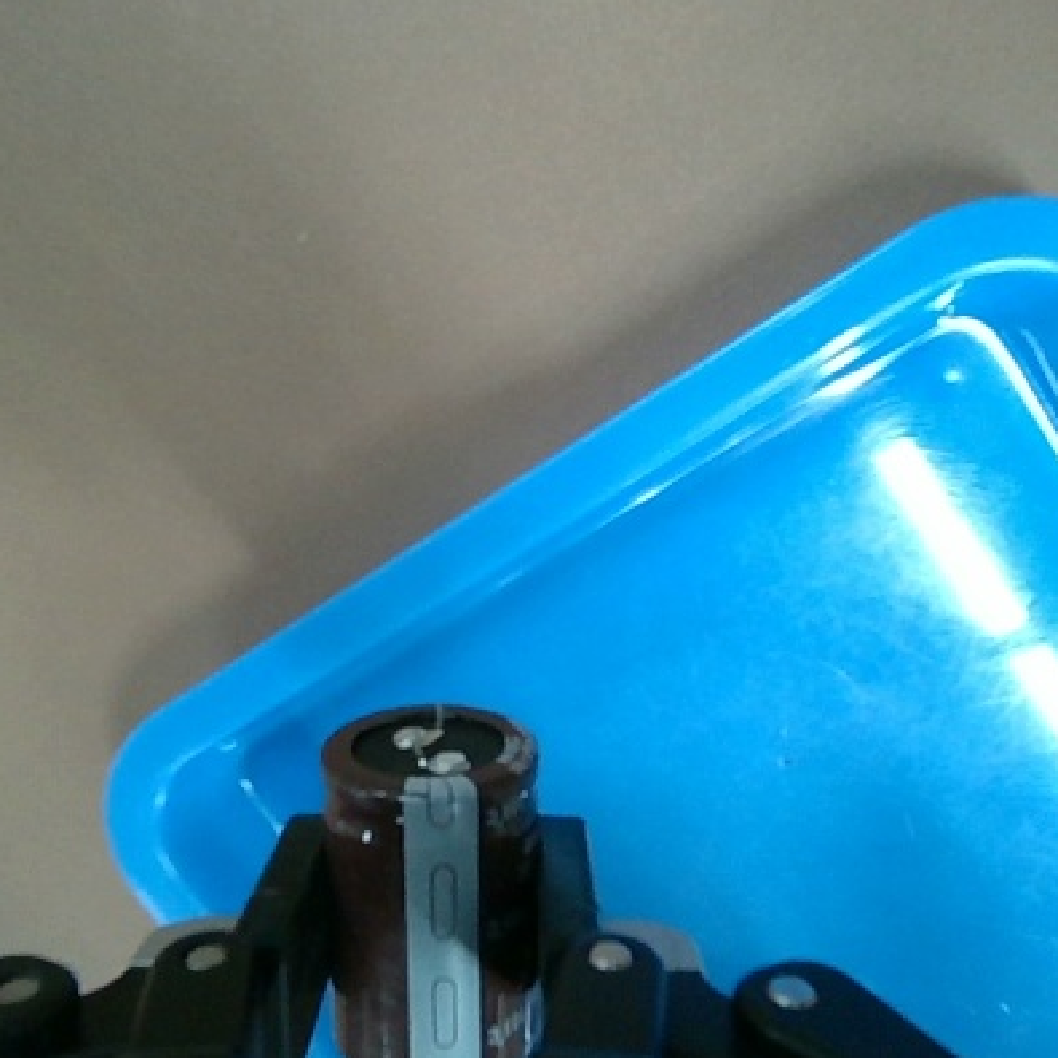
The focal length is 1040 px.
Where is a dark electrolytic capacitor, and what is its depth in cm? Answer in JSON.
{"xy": [427, 810], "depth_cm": 13.0}
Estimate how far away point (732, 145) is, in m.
0.221
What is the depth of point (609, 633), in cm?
25.0
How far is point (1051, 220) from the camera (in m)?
0.189
